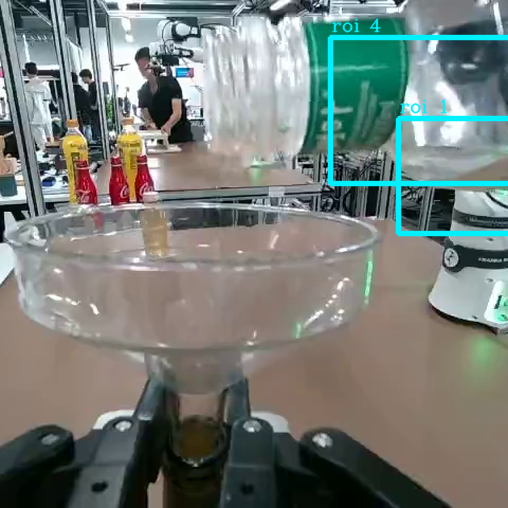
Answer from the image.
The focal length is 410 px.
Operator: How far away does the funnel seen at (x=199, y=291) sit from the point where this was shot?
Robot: About 0.101 m.
